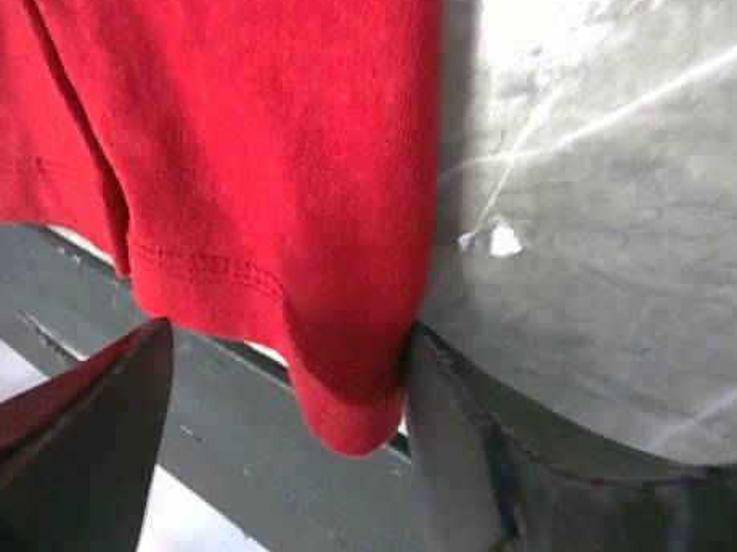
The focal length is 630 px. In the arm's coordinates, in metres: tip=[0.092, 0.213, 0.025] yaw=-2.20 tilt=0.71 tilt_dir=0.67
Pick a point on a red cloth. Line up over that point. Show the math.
Red cloth: pixel (183, 66)
Going straight down, the gripper lands at: (287, 332)
Offset right in the image ~ -0.038 m
Offset up in the image ~ 0.053 m
Image right, in the arm's axes = (cos(yaw), sin(yaw)) = (cos(-2.20), sin(-2.20)) = (-0.589, -0.808)
Image up, in the arm's axes = (-sin(yaw), cos(yaw)) = (0.808, -0.589)
Move = offset right * image right + offset up * image up = -0.038 * (-0.589, -0.808) + 0.053 * (0.808, -0.589) = (0.065, -0.001) m
Target = tip + move = (0.092, 0.213) + (0.065, -0.001) = (0.157, 0.212) m
Distance to move = sqrt(0.065**2 + (-0.001)**2) = 0.065 m
Already lined up (within 0.02 m)? 0.065 >= 0.02, so no
